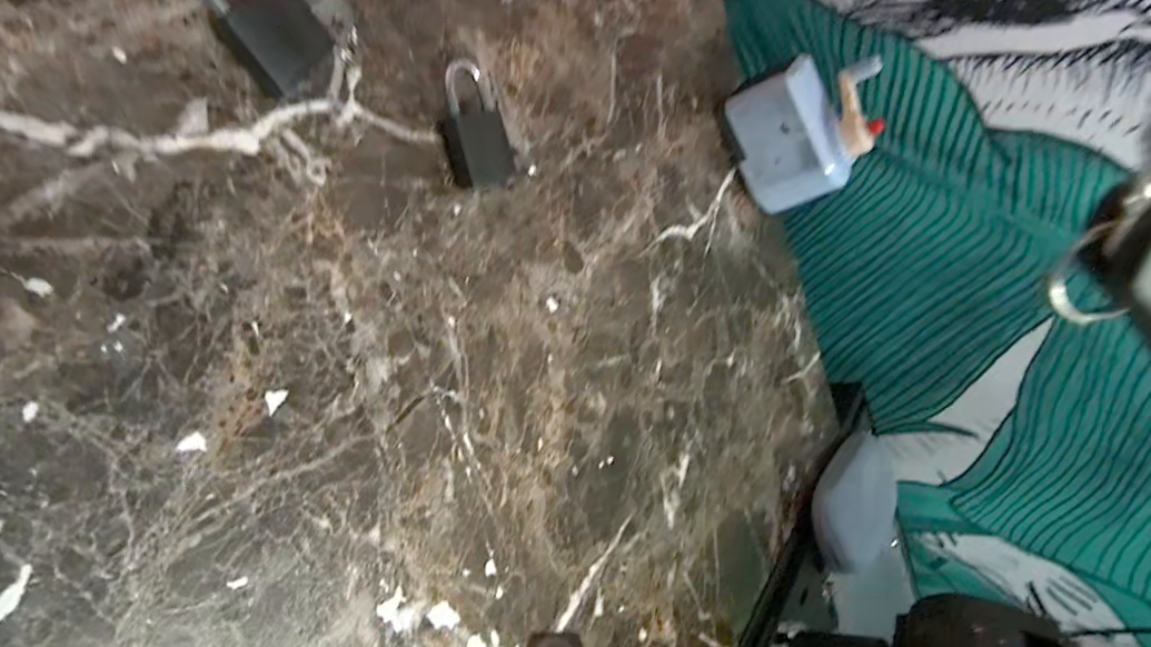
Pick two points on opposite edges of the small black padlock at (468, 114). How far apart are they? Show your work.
Physical span ≈ 5.2 cm
Opposite edges: (452, 62), (491, 185)
Span in pixels = sqrt((491 - 452)^2 + (185 - 62)^2) = 129 px
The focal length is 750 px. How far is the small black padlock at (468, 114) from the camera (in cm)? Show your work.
Depth = focal length * physical span / span in pixels = 750 * 5.2 / 129 = 30.2 cm
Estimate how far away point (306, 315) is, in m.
0.247
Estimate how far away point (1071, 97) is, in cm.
53.8
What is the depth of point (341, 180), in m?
0.266
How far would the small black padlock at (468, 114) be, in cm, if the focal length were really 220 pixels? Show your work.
Depth = focal length * physical span / span in pixels = 220 * 5.2 / 129 = 8.9 cm
